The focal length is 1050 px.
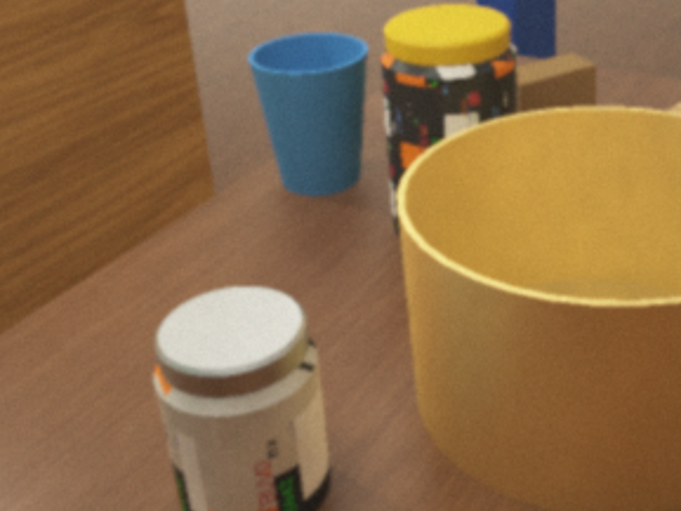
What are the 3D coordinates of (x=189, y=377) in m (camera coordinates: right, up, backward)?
(-0.060, -0.049, -0.436)

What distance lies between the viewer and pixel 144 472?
52.8 cm

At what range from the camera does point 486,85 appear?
2.001 feet

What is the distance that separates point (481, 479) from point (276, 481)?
99mm

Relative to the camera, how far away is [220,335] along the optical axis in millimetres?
452

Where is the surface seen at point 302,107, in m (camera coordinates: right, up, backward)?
(-0.026, 0.102, -0.716)

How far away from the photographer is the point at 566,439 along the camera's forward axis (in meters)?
0.45

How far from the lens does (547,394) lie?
44.1cm

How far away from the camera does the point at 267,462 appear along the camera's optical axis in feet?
1.49

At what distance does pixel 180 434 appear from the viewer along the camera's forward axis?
1.487ft

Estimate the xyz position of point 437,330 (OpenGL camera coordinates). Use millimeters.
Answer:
(44, -34, -475)

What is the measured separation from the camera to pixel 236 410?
43.8 centimetres

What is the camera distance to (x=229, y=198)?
770 millimetres
